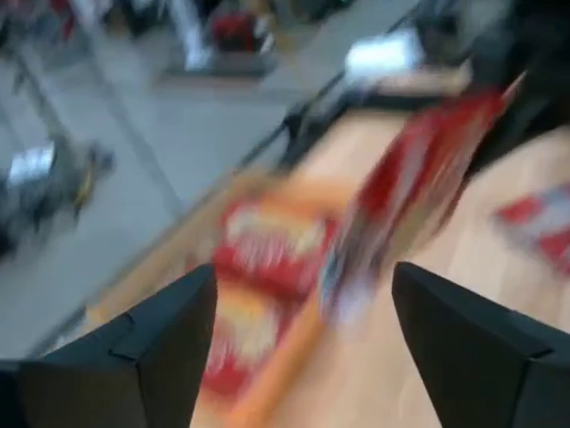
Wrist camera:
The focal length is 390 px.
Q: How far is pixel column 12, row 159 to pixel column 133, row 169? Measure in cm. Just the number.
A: 109
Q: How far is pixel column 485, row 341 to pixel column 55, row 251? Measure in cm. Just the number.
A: 238
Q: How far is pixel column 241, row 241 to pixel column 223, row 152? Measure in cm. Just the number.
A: 220
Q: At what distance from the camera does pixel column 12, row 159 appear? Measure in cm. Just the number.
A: 288
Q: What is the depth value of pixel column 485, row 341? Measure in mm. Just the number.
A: 69
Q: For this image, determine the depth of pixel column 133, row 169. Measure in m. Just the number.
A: 2.62
